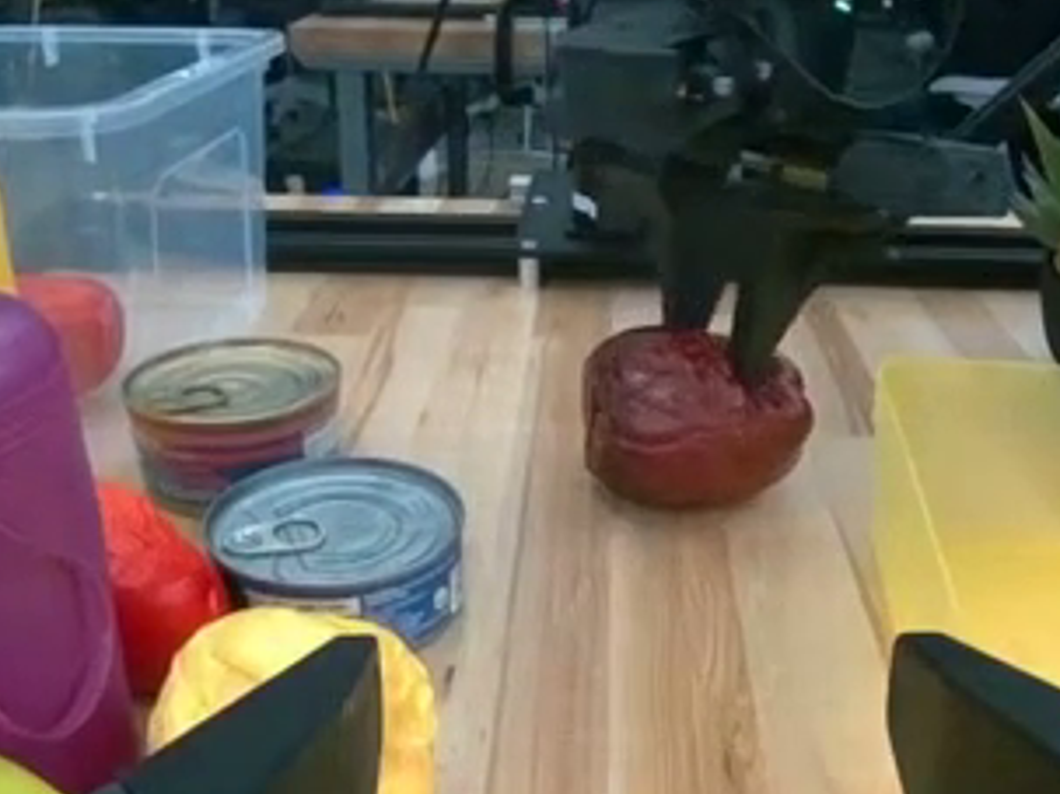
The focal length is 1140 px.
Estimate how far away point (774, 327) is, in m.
0.424
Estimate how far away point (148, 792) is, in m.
0.071
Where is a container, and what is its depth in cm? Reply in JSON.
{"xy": [330, 536], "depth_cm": 37.2}
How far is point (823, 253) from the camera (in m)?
0.403
